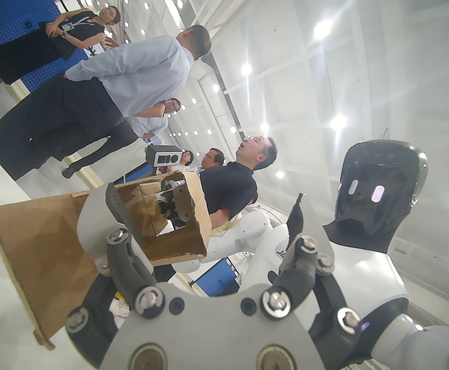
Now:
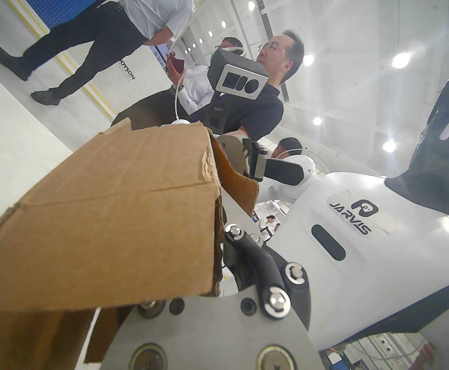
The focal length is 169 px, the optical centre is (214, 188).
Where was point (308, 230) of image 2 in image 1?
[264, 276]
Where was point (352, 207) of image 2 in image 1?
hidden
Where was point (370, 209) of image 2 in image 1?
hidden
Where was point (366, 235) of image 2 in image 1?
hidden
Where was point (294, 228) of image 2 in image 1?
[254, 277]
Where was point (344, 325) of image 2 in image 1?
hidden
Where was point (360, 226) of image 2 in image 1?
hidden
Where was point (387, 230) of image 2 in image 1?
hidden
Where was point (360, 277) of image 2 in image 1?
[305, 312]
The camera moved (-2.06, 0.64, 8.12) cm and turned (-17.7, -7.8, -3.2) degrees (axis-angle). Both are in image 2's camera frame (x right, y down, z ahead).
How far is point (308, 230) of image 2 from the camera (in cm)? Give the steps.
In image 1: (264, 276)
Lens distortion: small
Without the rotation = (264, 276) rotated by (17.7, 7.8, 3.2) degrees = (280, 223)
Disparity in x = 280 − 308 = -28 px
Pixels from centre = 280 − 214 = 66 px
Depth = (focal length × move right − pixels from centre × move ahead) ÷ disparity = (169 × (-2.06) − 66 × 8.12) ÷ (-28) = (-348.14 − 535.92) ÷ (-28) = -884.06 ÷ (-28) = 31.6 cm
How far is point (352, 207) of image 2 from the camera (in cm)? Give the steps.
In image 1: hidden, so can't triangulate
Depth ≈ 26.2 cm
